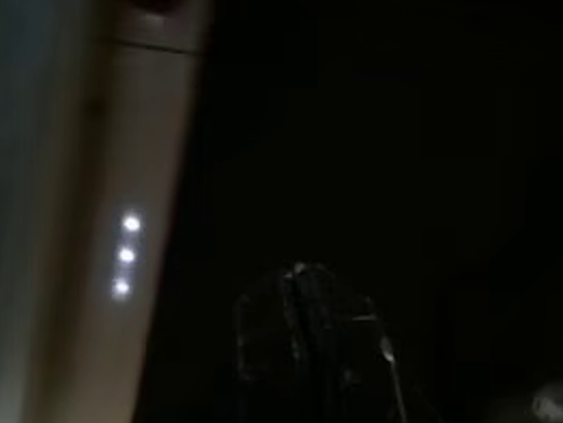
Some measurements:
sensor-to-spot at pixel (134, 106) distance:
30.2 in
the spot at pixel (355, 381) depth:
3.3 in
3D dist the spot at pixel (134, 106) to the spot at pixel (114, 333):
7.9 in
